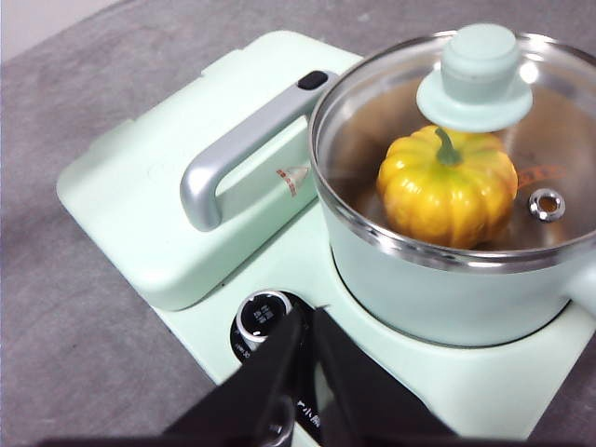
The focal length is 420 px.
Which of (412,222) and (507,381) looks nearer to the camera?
(507,381)

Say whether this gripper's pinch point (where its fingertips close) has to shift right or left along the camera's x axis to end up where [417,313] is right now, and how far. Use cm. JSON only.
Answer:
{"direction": "right", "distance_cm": 5.6}

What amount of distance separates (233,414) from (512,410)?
0.187 meters

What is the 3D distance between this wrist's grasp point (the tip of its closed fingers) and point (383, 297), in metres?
0.107

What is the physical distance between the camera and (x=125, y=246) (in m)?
0.274

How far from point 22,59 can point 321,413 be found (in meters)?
0.783

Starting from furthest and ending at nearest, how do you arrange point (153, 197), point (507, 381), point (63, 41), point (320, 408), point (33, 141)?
1. point (63, 41)
2. point (33, 141)
3. point (153, 197)
4. point (507, 381)
5. point (320, 408)

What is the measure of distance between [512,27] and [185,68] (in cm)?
41.5

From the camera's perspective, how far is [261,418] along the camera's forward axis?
71 mm

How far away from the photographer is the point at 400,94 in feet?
0.865

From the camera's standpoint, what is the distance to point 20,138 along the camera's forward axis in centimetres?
52.9

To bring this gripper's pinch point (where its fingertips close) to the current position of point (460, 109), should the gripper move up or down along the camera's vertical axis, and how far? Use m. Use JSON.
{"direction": "up", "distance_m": 0.079}

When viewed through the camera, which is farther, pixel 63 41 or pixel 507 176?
pixel 63 41

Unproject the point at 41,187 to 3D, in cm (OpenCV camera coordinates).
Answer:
(-28.9, -3.8, 46.3)

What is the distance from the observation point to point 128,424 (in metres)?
0.290

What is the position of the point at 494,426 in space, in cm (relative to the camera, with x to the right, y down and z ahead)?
(9.2, 9.9, 20.4)

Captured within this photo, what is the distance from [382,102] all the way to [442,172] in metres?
0.059

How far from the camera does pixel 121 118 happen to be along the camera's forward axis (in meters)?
0.519

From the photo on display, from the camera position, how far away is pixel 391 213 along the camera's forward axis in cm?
25.7

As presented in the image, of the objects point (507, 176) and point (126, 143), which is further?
point (126, 143)

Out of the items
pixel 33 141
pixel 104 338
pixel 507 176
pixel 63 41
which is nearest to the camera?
pixel 507 176

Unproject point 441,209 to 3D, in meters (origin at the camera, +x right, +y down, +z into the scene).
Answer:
(0.077, -0.007, 0.236)

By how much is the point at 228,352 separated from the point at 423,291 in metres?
0.124

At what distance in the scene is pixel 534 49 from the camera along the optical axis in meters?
0.231

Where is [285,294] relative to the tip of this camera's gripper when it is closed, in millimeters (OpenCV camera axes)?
(-14, 16, 143)

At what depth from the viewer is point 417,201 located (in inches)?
9.50

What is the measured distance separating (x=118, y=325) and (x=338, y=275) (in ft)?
0.627
